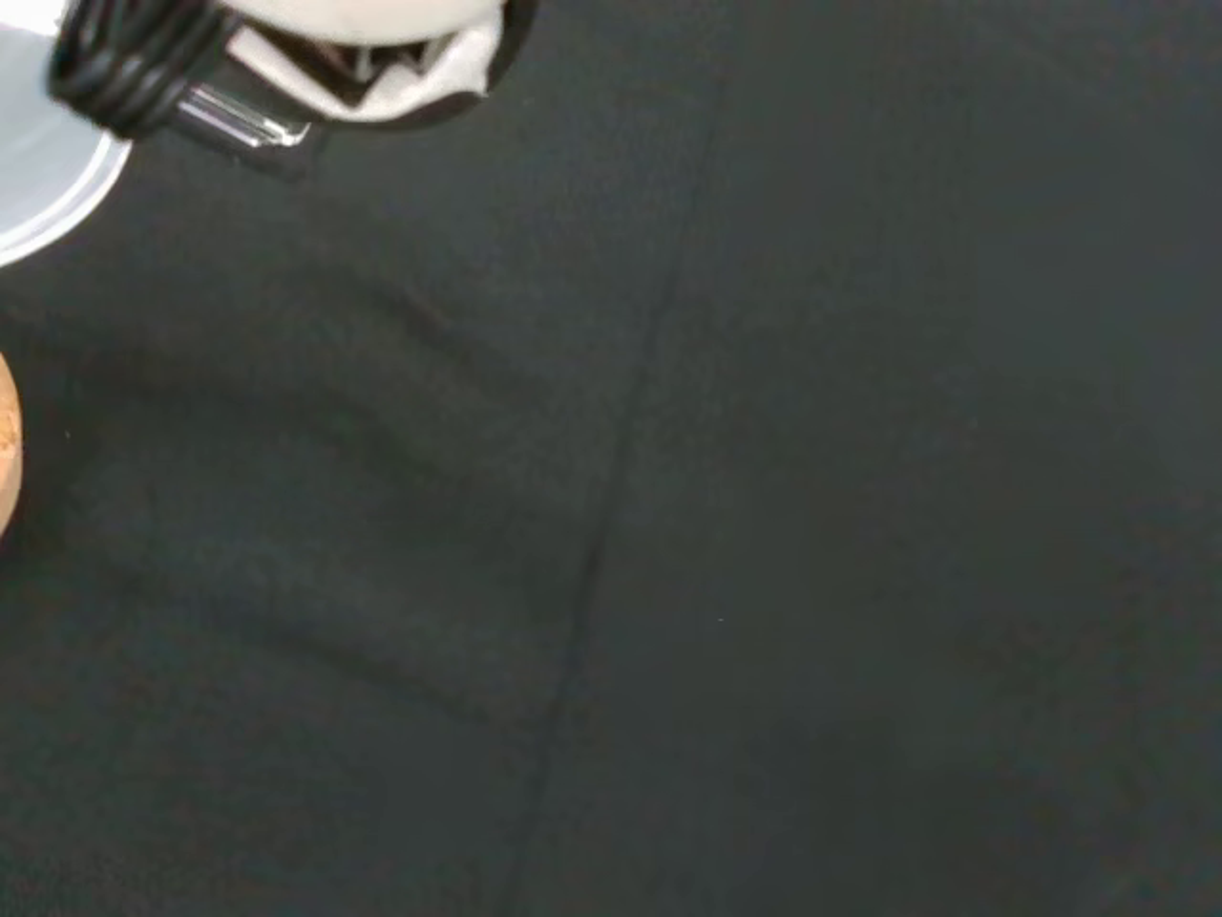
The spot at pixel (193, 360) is 0.0 centimetres above the tabletop.
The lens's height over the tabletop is 31.3 centimetres.
